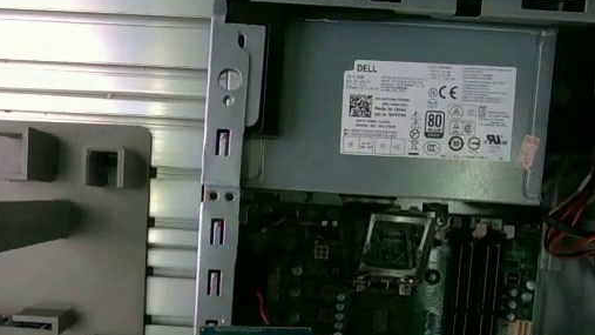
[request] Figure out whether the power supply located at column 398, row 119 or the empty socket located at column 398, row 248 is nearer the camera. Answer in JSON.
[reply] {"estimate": "power supply"}
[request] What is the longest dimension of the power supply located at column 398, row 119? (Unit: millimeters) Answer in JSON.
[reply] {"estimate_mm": 120}
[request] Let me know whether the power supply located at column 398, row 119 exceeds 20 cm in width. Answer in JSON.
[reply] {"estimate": false}
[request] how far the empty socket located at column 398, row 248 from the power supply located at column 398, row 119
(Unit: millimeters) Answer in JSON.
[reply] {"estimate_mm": 166}
